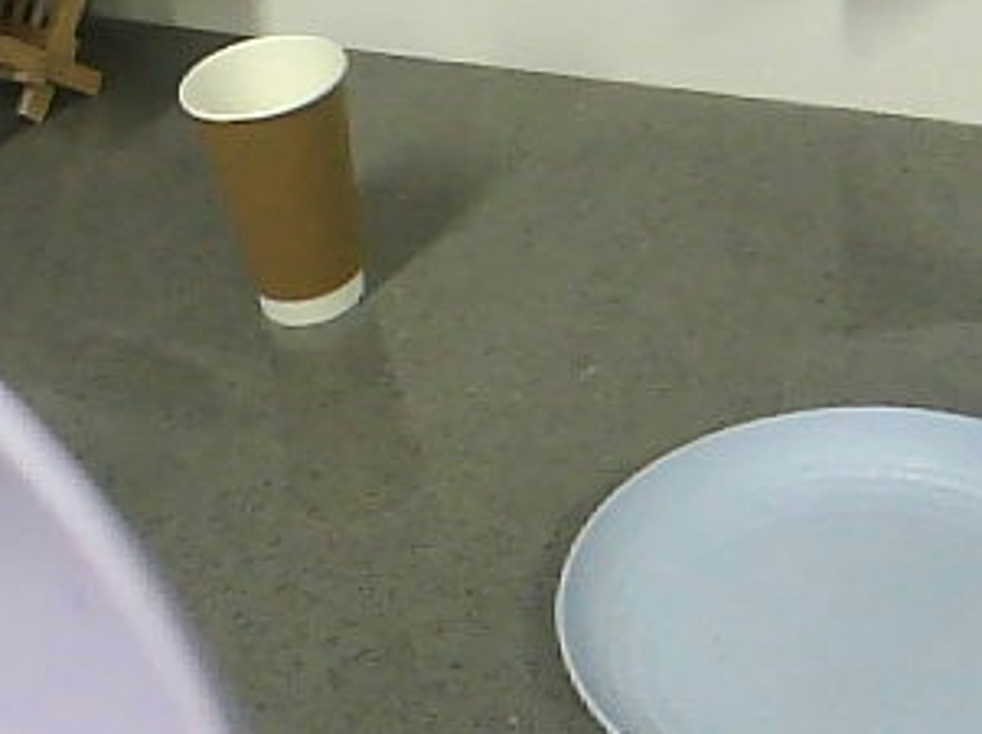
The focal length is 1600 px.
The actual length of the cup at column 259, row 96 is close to 14.8 cm.
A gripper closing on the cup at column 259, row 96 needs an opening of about 6.9 cm.
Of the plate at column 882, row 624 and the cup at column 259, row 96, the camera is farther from the cup.
